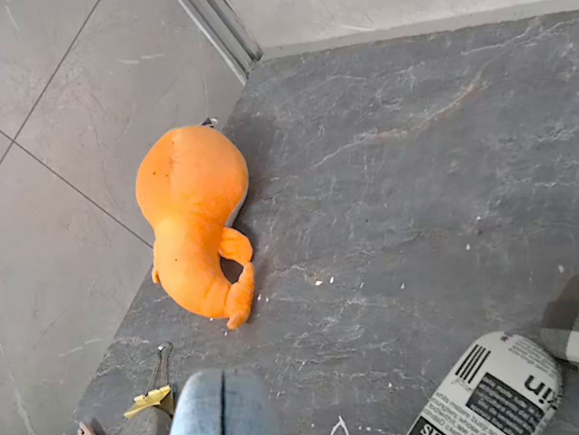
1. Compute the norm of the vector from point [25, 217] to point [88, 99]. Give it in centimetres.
About 15.0 cm apart.
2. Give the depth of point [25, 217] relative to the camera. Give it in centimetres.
Depth: 65.2 cm.
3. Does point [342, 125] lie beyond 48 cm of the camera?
Yes
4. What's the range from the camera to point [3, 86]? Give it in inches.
Maybe 25.1 in.
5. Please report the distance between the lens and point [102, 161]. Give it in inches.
Its depth is about 28.2 in.
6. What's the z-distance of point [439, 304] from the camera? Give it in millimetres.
Point [439, 304] sits about 411 mm away.
